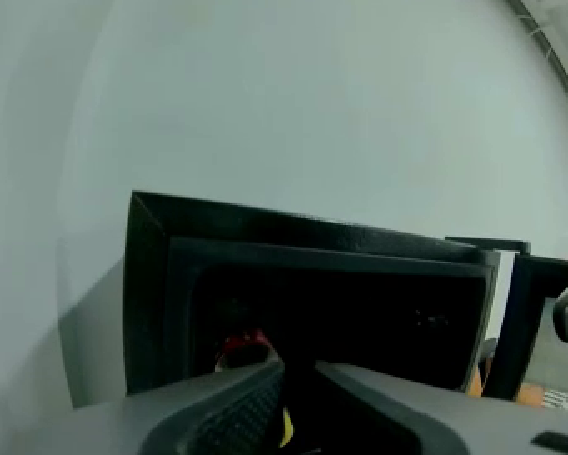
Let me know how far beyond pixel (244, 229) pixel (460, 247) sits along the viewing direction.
0.080 meters
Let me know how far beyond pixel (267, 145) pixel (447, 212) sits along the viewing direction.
0.207 meters
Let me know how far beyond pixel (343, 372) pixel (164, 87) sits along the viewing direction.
0.336 meters
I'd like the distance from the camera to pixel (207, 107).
0.455 meters
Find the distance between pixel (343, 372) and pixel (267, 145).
0.477 meters
